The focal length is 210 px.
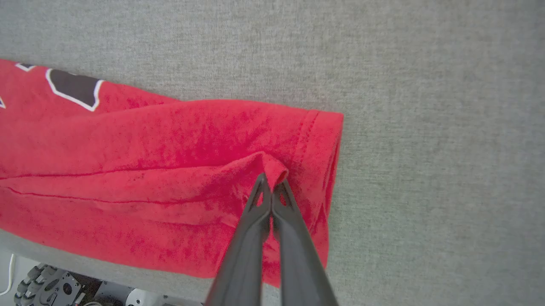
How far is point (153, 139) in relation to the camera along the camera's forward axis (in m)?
0.117

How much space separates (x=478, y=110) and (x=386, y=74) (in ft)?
0.166

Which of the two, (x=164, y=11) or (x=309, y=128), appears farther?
(x=164, y=11)

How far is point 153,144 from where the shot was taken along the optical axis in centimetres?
11.8

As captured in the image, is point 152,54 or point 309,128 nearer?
point 309,128

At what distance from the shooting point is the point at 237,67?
12.1cm

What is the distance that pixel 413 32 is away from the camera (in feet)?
0.350

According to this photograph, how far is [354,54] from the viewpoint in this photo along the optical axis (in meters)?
0.111

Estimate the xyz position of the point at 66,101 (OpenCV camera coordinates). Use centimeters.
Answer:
(-13.2, -3.3, 13.1)

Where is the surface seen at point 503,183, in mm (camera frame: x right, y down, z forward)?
(124, 17, 106)

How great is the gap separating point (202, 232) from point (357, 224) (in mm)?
92

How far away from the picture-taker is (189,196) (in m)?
0.116

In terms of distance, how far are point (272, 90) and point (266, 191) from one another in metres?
0.060

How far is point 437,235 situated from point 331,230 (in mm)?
58

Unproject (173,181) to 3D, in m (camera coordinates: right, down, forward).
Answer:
(-0.054, 0.016, 0.115)

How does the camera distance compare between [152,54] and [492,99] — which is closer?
[492,99]

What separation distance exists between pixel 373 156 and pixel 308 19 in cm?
8.3

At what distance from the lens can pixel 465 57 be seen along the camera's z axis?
104 millimetres

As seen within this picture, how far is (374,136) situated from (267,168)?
0.061 metres

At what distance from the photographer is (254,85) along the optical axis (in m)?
0.120

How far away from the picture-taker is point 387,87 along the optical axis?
11.0cm
